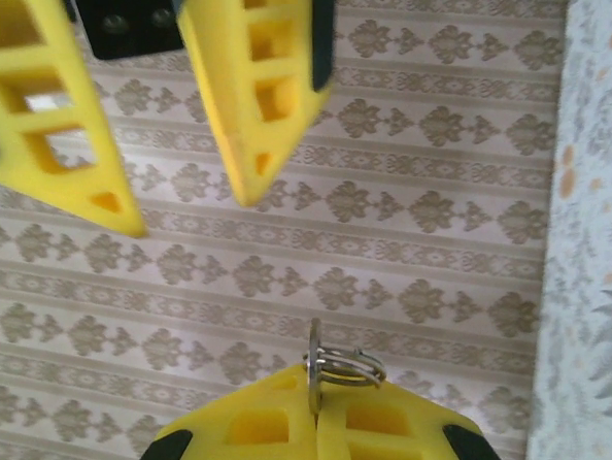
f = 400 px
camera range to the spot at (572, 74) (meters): 0.56
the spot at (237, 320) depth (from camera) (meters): 0.65
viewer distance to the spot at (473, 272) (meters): 0.61
